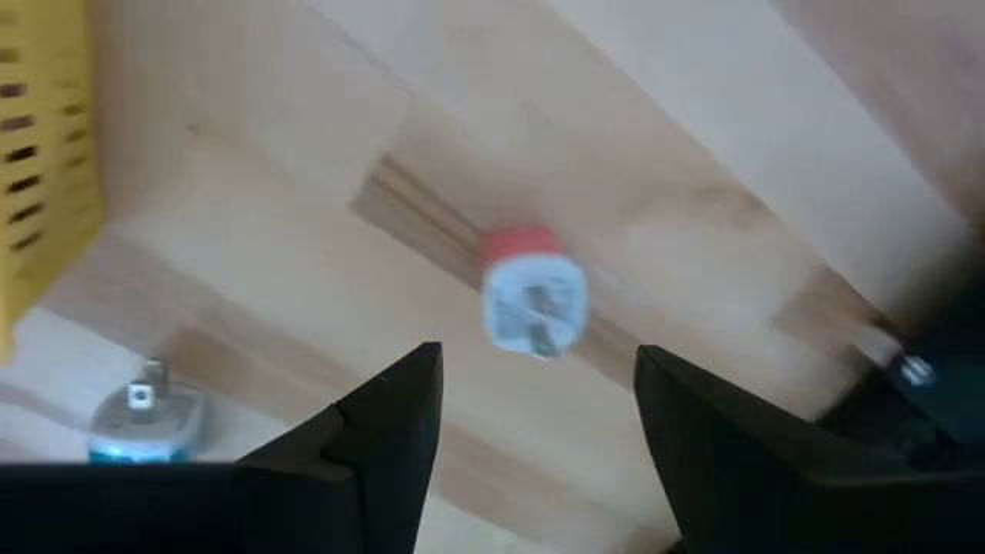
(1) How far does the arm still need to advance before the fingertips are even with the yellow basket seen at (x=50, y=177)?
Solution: about 0.028 meters
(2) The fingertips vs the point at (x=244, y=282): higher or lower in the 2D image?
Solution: lower
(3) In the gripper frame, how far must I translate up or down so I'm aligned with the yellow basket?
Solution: up by 0.036 meters
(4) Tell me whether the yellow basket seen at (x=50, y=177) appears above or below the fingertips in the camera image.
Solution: above
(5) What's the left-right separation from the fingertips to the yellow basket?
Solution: left by 0.121 meters
